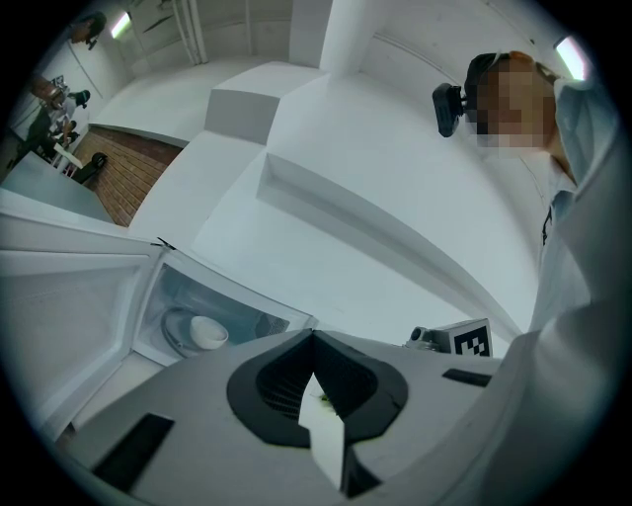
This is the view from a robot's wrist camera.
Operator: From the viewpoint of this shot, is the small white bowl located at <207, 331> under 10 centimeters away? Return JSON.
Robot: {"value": false}
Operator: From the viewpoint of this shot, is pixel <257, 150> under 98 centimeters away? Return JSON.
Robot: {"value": true}
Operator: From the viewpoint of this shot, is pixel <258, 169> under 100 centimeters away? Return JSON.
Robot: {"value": true}
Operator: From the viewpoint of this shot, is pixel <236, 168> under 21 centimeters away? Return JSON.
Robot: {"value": false}
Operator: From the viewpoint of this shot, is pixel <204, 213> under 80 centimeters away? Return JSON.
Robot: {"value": true}
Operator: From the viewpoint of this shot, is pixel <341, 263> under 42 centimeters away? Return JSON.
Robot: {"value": false}
